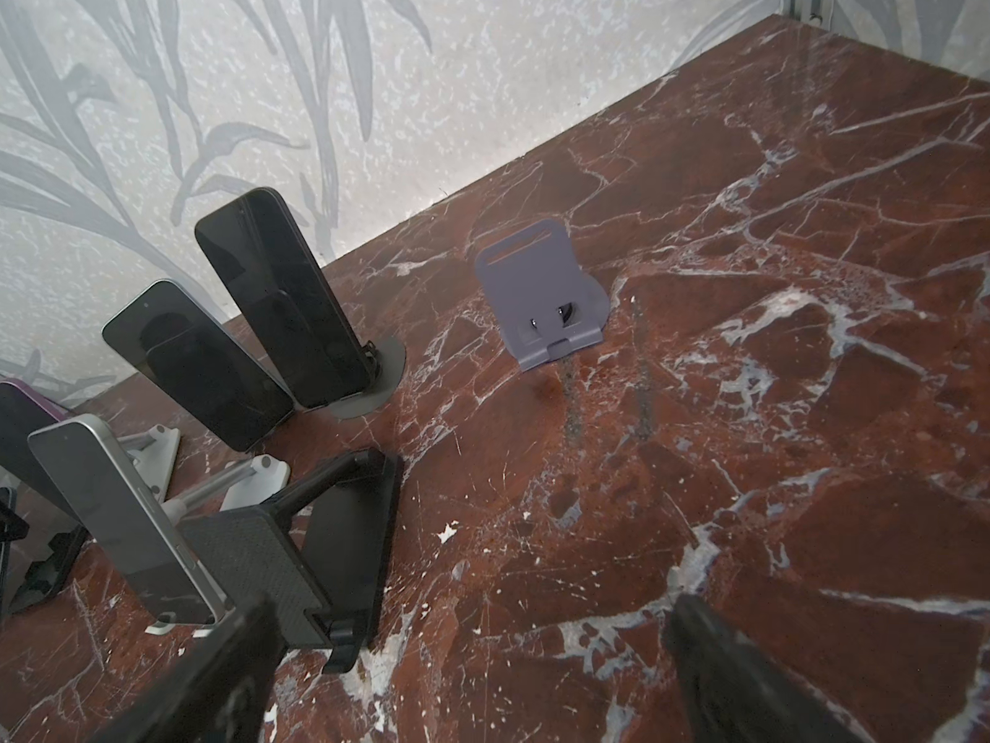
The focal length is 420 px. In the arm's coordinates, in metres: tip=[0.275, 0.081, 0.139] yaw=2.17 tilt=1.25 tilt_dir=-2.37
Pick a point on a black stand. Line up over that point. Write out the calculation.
Black stand: pixel (253, 537)
Going straight down, the gripper lands at: (602, 692)
Gap right in the picture: about -0.133 m
Gap up in the picture: about 0.056 m
Picture right, in the arm's axes = (cos(yaw), sin(yaw)) = (cos(2.17), sin(2.17)) = (-0.564, 0.826)
Picture up, in the arm's axes = (-sin(yaw), cos(yaw)) = (-0.826, -0.564)
Move = gap right * picture right + gap up * picture up = -0.133 * (-0.564, 0.826) + 0.056 * (-0.826, -0.564) = (0.029, -0.141) m
New position = tip + move = (0.275, 0.081) + (0.029, -0.141) = (0.304, -0.060) m
Length of the move = sqrt(0.029^2 + (-0.141)^2) = 0.144 m
Lined up to begin with (within 0.02 m)? 0.144 >= 0.02, so no
